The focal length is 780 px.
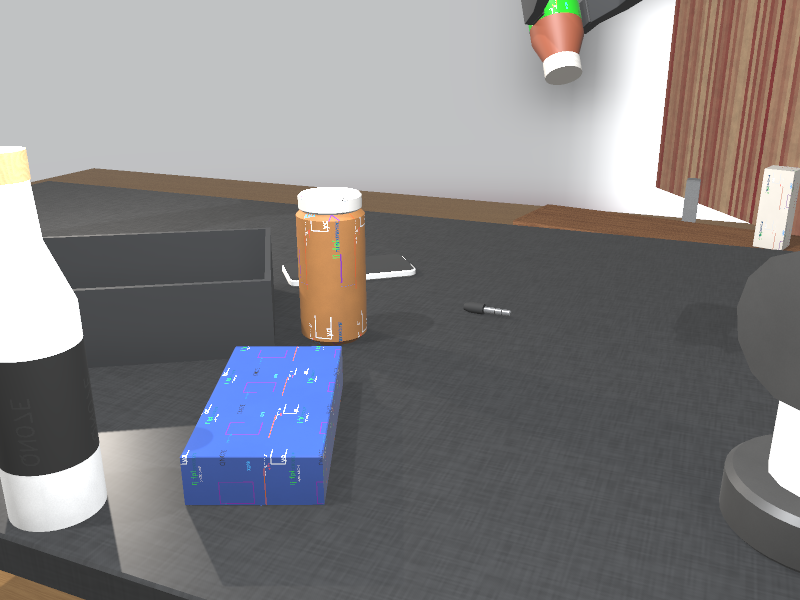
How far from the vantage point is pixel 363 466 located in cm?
55.2

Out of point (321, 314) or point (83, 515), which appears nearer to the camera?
point (83, 515)

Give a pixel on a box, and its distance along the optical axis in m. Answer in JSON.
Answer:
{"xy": [267, 429], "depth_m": 0.527}

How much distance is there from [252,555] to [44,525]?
0.135 meters

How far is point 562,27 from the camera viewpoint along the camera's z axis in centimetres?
61.9

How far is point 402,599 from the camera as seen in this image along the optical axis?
1.392 ft

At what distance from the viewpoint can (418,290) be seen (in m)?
0.916

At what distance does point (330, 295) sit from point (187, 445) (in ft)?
0.853

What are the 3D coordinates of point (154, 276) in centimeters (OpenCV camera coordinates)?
(-28.2, -2.7, 89.0)

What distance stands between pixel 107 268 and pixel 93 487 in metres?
0.435

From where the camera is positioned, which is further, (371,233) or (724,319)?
(371,233)

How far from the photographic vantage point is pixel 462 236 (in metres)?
1.148

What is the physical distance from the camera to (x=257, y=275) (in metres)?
0.908

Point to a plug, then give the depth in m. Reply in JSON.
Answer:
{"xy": [484, 309], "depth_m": 0.834}

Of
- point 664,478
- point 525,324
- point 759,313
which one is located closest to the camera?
point 759,313

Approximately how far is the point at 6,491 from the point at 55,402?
0.072 m

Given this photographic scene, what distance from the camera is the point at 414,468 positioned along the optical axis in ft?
1.802

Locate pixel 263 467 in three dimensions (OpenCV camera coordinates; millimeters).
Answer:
(-88, 107, 497)

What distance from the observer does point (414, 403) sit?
64.3 centimetres
